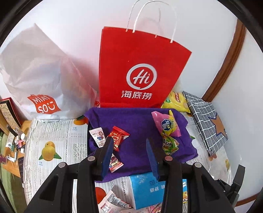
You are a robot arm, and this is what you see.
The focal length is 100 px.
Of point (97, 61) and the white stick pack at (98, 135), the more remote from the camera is point (97, 61).
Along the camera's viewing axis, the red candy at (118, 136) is 280 millimeters out.
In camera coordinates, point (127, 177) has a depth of 206 millimeters.
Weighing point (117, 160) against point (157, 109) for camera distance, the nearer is point (117, 160).
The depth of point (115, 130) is 299 millimeters.
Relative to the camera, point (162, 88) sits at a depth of 295 millimeters.
